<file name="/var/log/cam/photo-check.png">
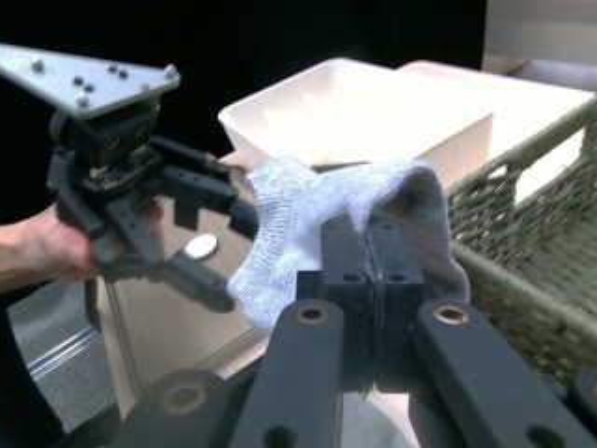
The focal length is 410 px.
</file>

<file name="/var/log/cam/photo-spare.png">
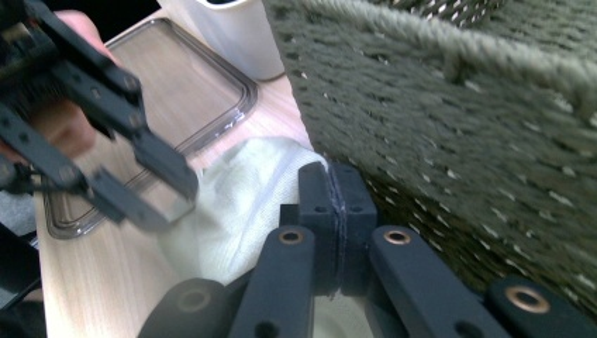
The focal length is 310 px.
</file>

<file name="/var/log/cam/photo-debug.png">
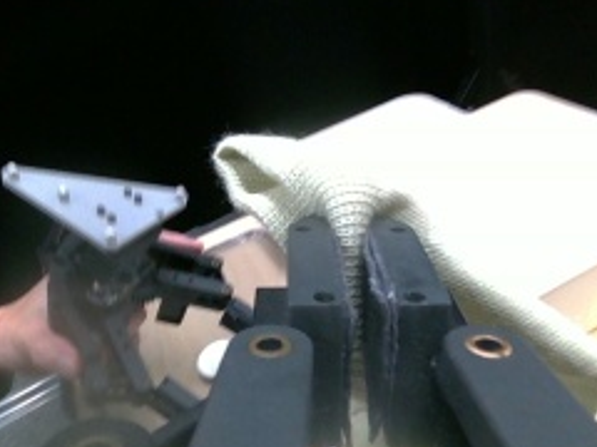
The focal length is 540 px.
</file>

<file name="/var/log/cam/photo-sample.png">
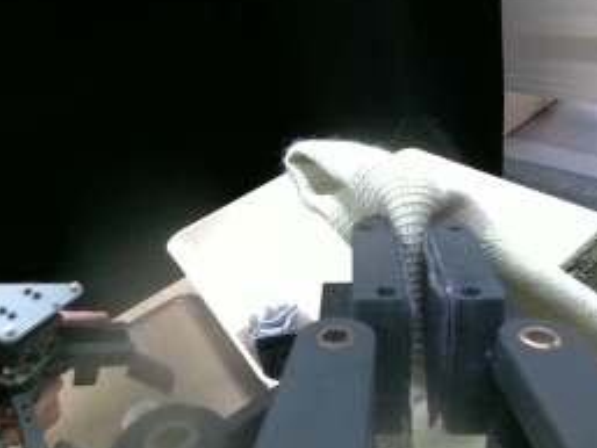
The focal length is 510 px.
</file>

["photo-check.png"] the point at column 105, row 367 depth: 50.3 in
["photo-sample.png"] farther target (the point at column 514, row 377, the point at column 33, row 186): the point at column 33, row 186
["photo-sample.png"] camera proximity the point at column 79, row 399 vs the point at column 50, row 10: the point at column 79, row 399
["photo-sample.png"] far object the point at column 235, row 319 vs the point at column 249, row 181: the point at column 249, row 181
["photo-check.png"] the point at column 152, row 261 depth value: 8.4 in
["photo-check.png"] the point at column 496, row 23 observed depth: 62.0 in
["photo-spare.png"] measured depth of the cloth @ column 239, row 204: 5.1 in
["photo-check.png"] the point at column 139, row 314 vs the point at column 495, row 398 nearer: the point at column 495, row 398
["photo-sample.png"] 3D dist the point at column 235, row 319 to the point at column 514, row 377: 18.1 in
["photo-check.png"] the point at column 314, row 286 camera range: 3.4 in
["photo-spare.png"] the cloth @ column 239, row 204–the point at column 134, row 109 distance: 3.0 in
